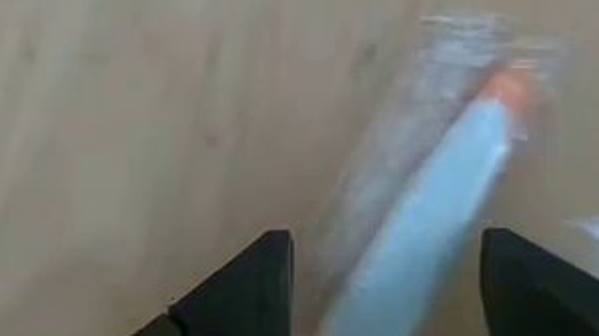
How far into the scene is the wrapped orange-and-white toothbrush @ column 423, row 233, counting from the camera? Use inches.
Along the camera's viewing axis, the wrapped orange-and-white toothbrush @ column 423, row 233 is 4.4 inches out.
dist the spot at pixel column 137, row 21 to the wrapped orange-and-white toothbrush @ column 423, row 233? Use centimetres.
Measured in 3D, the distance from the spot at pixel column 137, row 21 to the wrapped orange-and-white toothbrush @ column 423, row 233 is 6.4 centimetres.
